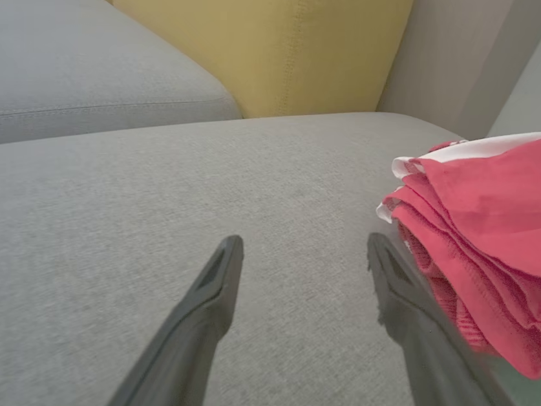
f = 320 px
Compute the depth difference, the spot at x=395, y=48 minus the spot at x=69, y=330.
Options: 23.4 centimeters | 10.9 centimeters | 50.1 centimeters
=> 50.1 centimeters
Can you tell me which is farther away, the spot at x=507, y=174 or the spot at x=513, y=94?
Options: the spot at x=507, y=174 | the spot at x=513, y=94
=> the spot at x=513, y=94
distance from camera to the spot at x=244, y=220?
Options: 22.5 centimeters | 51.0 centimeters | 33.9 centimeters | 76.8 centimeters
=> 22.5 centimeters
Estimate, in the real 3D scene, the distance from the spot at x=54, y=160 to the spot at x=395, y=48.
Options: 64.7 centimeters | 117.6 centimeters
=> 64.7 centimeters
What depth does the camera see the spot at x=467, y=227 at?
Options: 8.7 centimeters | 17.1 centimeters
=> 17.1 centimeters
